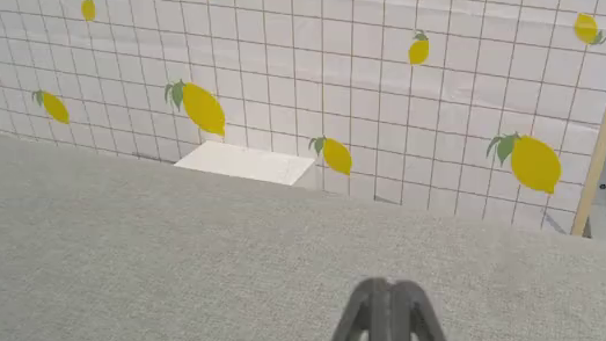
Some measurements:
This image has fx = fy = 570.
The segment joining the surface at [256, 116] and the surface at [44, 328] has a length of 0.744 m.
Between the surface at [60, 157] and the surface at [309, 130], the one more in the foreground is the surface at [60, 157].
The depth of the surface at [256, 116] is 1.046 m.
The distance between the lens and the surface at [44, 328] is 0.327 m.
The surface at [313, 305] appears at a camera distance of 0.340 m.
The depth of the surface at [230, 64] is 1.023 m.
The 3D distance between the surface at [230, 64] and the surface at [313, 305] comes to 0.740 m.
